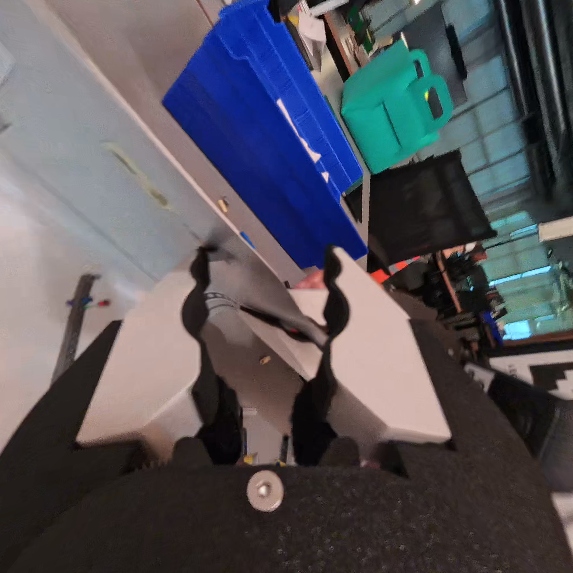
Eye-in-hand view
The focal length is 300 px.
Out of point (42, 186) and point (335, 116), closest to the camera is point (42, 186).
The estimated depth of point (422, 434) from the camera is 6.4 centimeters.
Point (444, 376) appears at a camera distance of 7.7 centimeters.
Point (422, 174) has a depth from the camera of 129.7 centimeters.
